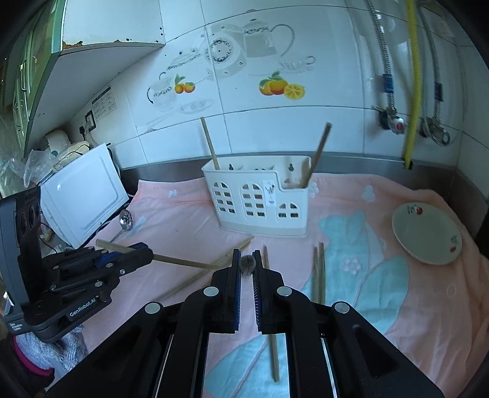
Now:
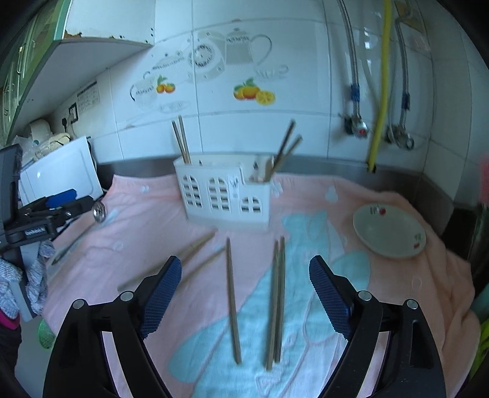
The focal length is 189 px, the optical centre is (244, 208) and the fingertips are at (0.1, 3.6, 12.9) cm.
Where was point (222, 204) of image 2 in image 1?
[257, 211]
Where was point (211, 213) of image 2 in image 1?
[245, 220]
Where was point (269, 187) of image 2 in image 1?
[307, 191]
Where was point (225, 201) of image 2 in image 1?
[261, 208]
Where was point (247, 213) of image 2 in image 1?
[284, 219]
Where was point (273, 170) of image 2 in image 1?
[311, 173]
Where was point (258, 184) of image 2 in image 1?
[295, 189]
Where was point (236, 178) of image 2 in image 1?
[271, 183]
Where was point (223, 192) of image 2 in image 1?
[259, 199]
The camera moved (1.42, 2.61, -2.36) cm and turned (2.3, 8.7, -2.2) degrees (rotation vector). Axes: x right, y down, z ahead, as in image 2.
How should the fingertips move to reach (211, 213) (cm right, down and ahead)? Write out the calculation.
Match in image 1: (245, 220)
Lens distortion: small
With the camera's turn undone = (245, 220) rotated by (-2.3, -8.7, 2.2) degrees = (215, 227)
Shift in y = 227 - 213 = 14 px
Pixels from centre = 227 - 208 = 19 px
Depth = (focal length × move down - pixels from centre × move ahead) / shift = (189 × 2.61 - 19 × (-2.36)) / 14 = (493.29 - (-44.84)) / 14 = 538.13 / 14 = 38.4 cm
Right of the camera = (x - centre x) × depth / focal length = (211 - 244) × 38.4 / 189 = -6.7 cm
Down from the camera = (y - centre y) × depth / focal length = (213 - 208) × 38.4 / 189 = 1.0 cm
Offset = (right, down, depth) - fingertips = (-6.7, 1.0, 38.4) - (0.1, 3.6, 12.9) = (-6.8, -2.6, 25.5) cm
Between the fingers? no
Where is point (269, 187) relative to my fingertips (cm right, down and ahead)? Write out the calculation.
Match in image 1: (307, 191)
Lens distortion: small
With the camera's turn undone = (307, 191) rotated by (-2.3, -8.7, 2.2) degrees = (277, 201)
Shift in y = 201 - 187 = 14 px
Pixels from centre = 201 - 208 = -7 px
Depth = (focal length × move down - pixels from centre × move ahead) / shift = (189 × 2.61 - (-7) × (-2.36)) / 14 = (493.29 - 16.52) / 14 = 476.77 / 14 = 34.1 cm
Right of the camera = (x - centre x) × depth / focal length = (269 - 244) × 34.1 / 189 = 4.5 cm
Down from the camera = (y - centre y) × depth / focal length = (187 - 208) × 34.1 / 189 = -3.8 cm
Offset = (right, down, depth) - fingertips = (4.5, -3.8, 34.1) - (0.1, 3.6, 12.9) = (4.4, -7.4, 21.2) cm
Between the fingers? no
